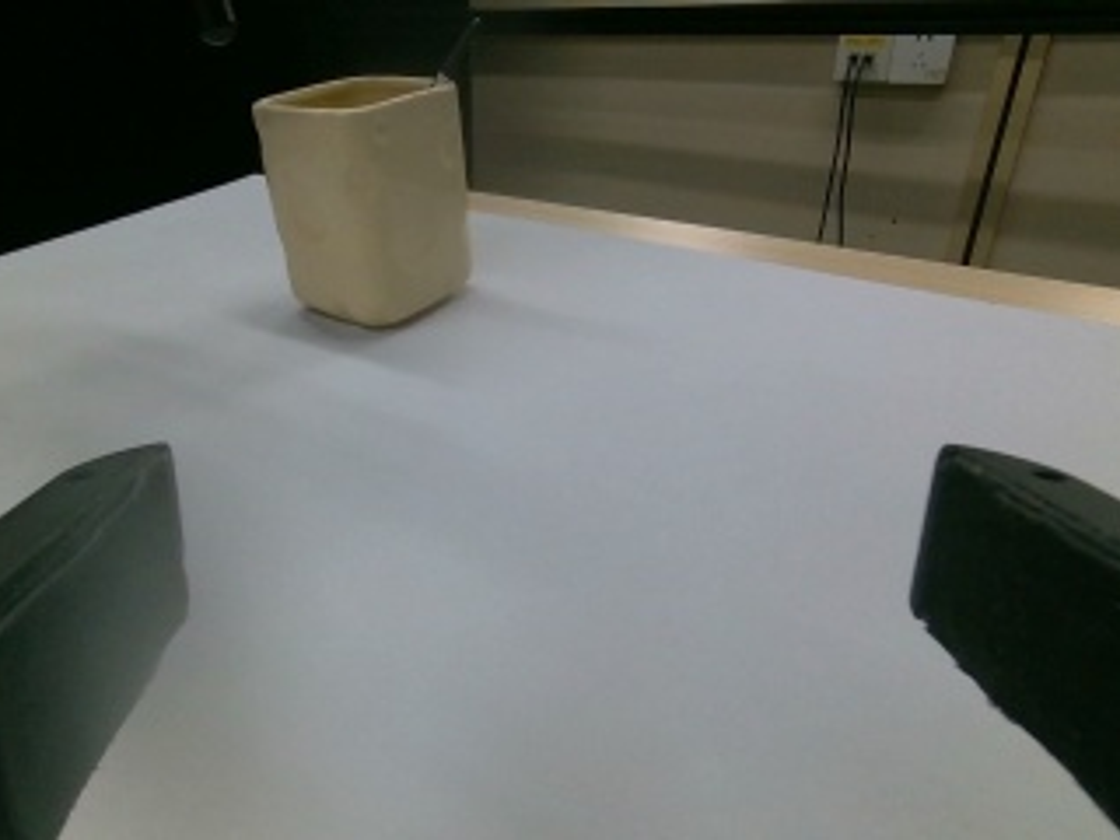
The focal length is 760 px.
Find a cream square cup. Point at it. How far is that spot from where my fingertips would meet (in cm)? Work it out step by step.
Where the fingertips would meet: at (538, 477), depth ≈ 11.2 cm
Cream square cup: at (358, 134), depth ≈ 33.3 cm
Forward = object depth - fingertip depth = 33.3 - 11.2 = 22.1 cm
Right of the fingertips ≈ -6.1 cm
Down from the fingertips ≈ -13.4 cm
Straight-line distance = √(forward² + right² + down²) = √(22.1² + (-6.1)² + (-13.4)²) = 26.6 cm
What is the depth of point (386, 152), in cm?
34.4
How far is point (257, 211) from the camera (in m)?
0.596
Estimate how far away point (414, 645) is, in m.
0.212
